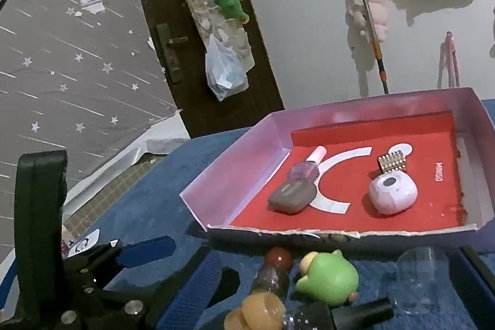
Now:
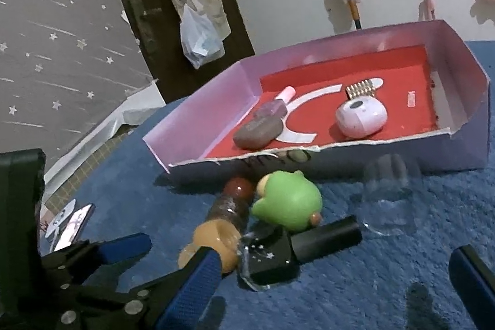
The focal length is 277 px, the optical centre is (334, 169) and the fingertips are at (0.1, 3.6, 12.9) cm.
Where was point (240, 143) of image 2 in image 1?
[275, 206]
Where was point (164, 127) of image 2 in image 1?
[199, 182]
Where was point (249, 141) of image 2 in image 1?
[285, 206]
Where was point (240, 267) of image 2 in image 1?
out of view
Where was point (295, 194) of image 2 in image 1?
[336, 276]
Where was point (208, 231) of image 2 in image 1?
[256, 303]
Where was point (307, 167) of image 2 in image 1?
[345, 246]
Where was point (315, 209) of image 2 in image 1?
[353, 288]
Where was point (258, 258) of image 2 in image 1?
out of view
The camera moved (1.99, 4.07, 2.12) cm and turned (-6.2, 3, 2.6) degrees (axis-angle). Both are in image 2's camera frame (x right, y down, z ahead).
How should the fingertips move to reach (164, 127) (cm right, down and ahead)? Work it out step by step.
In image 1: (199, 182)
Lens distortion: too large to triangulate
Depth by eye ≈ 27.3 cm
Right of the camera ≈ -19.6 cm
Down from the camera ≈ -4.9 cm
Offset = (right, down, depth) − fingertips = (-19.6, -4.9, 27.3) − (0.1, 3.6, 12.9) = (-19.7, -8.5, 14.4) cm
Would the fingertips close on that exact spot? no
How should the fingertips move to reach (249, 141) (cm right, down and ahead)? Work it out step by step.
In image 1: (285, 206)
Lens distortion: small
Corrected for the turn = (285, 206) rotated by (6.2, -3, -2.6) degrees = (271, 179)
Parallax in y = 179 − 141 = 38 px
Pixels from centre = 179 − 169 = 10 px
Depth = (focal length × move down − pixels from centre × move ahead) ÷ parallax = (277 × 4.07 − 10 × 2.12) ÷ 38 = (1127.39 − 21.2) ÷ 38 = 1106.19 ÷ 38 = 29.1 cm
Right of the camera ≈ -9.3 cm
Down from the camera ≈ -3.1 cm
Offset = (right, down, depth) − fingertips = (-9.3, -3.1, 29.1) − (0.1, 3.6, 12.9) = (-9.4, -6.7, 16.2) cm
Would the fingertips close on that exact spot? no
